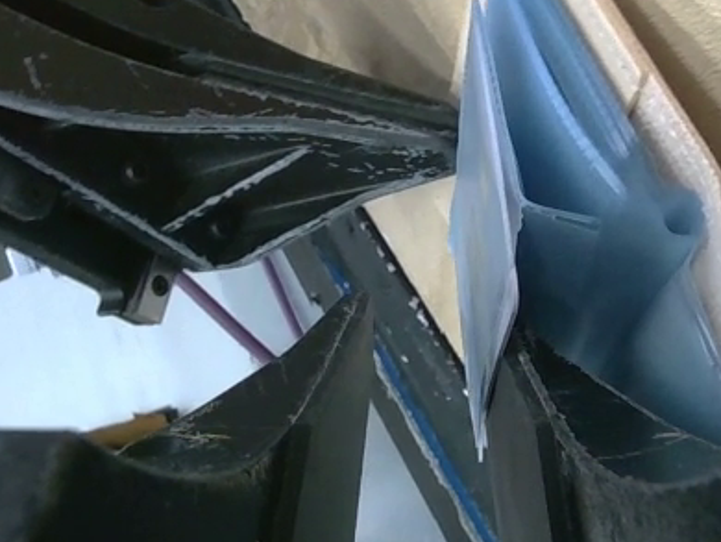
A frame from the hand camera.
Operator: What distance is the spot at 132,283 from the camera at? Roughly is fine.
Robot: 20 cm.
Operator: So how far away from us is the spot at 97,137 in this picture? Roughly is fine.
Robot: 17 cm.
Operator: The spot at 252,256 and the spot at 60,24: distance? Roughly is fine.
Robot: 8 cm.
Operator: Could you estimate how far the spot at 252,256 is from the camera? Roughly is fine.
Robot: 21 cm.
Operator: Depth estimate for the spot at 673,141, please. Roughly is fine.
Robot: 11 cm.
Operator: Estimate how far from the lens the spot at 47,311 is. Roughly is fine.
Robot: 266 cm.
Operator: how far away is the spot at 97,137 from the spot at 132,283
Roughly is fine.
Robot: 4 cm.
